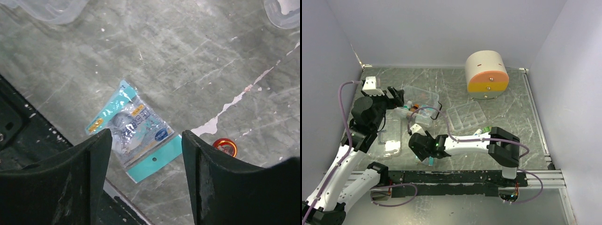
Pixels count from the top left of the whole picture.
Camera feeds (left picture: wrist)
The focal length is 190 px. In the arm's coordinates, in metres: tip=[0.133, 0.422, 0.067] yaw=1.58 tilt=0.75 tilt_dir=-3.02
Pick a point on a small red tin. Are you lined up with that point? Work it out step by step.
Small red tin: pixel (225, 147)
Going straight down, the gripper lands at: (154, 121)
Gap right in the picture ≈ 0.075 m
Gap up in the picture ≈ -0.028 m
Picture right, in the arm's axes = (cos(yaw), sin(yaw)) = (cos(1.58), sin(1.58)) = (-0.009, 1.000)
Picture up, in the arm's axes = (-sin(yaw), cos(yaw)) = (-1.000, -0.009)
Move = gap right × picture right + gap up × picture up = 0.075 × (-0.009, 1.000) + (-0.028) × (-1.000, -0.009) = (0.027, 0.075) m
Goal = tip + move = (0.133, 0.422) + (0.027, 0.075) = (0.160, 0.497) m
Length of the move = √(0.027² + 0.075²) = 0.080 m
Lined up (within 0.02 m)? 0.080 ≥ 0.02, so no
